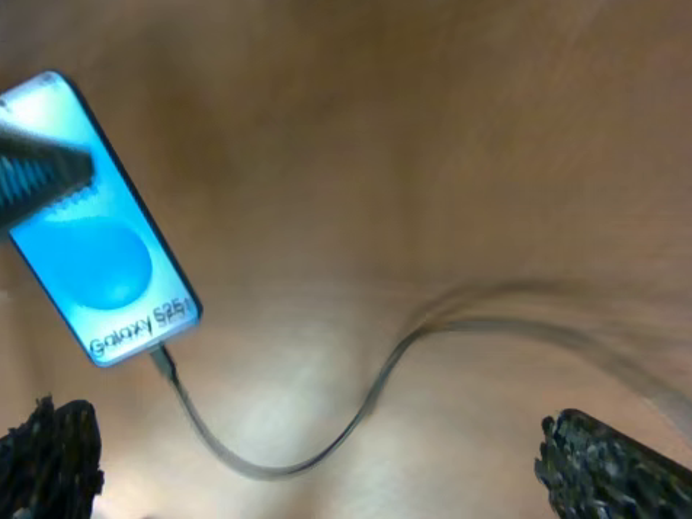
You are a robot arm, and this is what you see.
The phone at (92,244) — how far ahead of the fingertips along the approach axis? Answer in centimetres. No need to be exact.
17 centimetres

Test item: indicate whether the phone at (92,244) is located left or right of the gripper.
left

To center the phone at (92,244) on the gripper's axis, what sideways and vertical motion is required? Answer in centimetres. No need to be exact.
left 13 centimetres; down 3 centimetres

